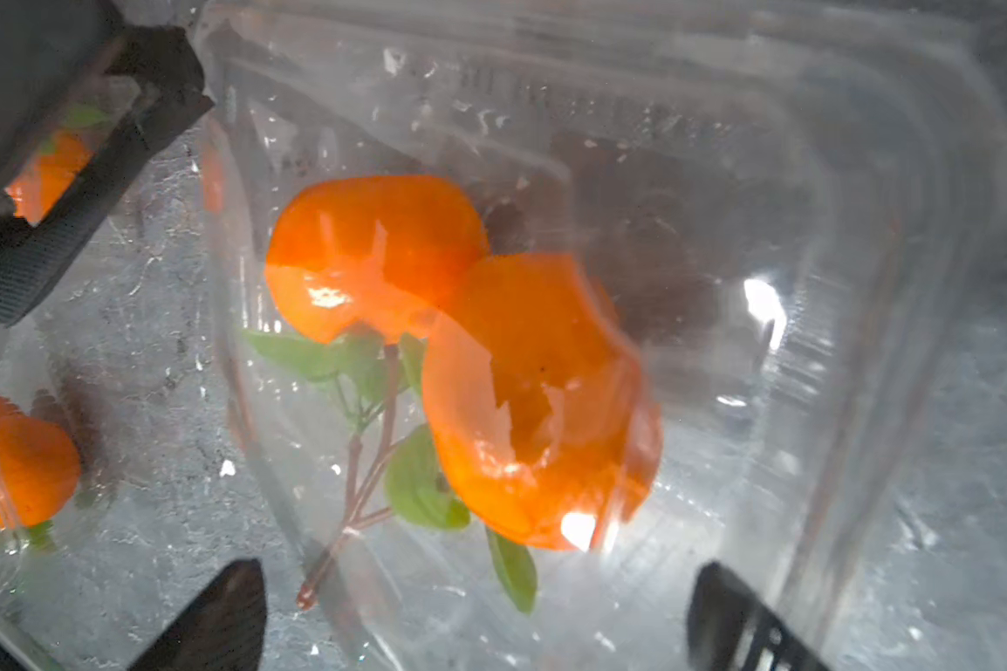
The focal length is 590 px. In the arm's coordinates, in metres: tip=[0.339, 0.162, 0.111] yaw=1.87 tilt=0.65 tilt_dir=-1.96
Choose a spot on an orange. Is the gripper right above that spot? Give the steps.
Orange: pixel (524, 456)
Where the gripper would land: (583, 489)
Gap right in the picture: about -0.012 m
Gap up in the picture: about 0.007 m
Picture right, in the arm's axes = (cos(yaw), sin(yaw)) = (cos(1.87), sin(1.87)) = (-0.295, 0.956)
Picture up, in the arm's axes = (-sin(yaw), cos(yaw)) = (-0.956, -0.295)
Move = gap right * picture right + gap up * picture up = -0.012 * (-0.295, 0.956) + 0.007 * (-0.956, -0.295) = (-0.003, -0.014) m
Goal = tip + move = (0.339, 0.162) + (-0.003, -0.014) = (0.336, 0.148) m
Distance to move = sqrt((-0.003)^2 + (-0.014)^2) = 0.014 m
Lined up (within 0.02 m)? 0.014 < 0.02, so yes
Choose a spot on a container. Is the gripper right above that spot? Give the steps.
Container: pixel (763, 227)
Where the gripper would land: (583, 489)
Gap right in the picture: about 0.029 m
Gap up in the picture: about 0.054 m
Picture right, in the arm's axes = (cos(yaw), sin(yaw)) = (cos(1.87), sin(1.87)) = (-0.295, 0.956)
Picture up, in the arm's axes = (-sin(yaw), cos(yaw)) = (-0.956, -0.295)
Move = gap right * picture right + gap up * picture up = 0.029 * (-0.295, 0.956) + 0.054 * (-0.956, -0.295) = (-0.060, 0.012) m
Goal = tip + move = (0.339, 0.162) + (-0.060, 0.012) = (0.279, 0.174) m
Distance to move = sqrt((-0.060)^2 + 0.012^2) = 0.061 m
Lined up (within 0.02 m)? 0.061 >= 0.02, so no
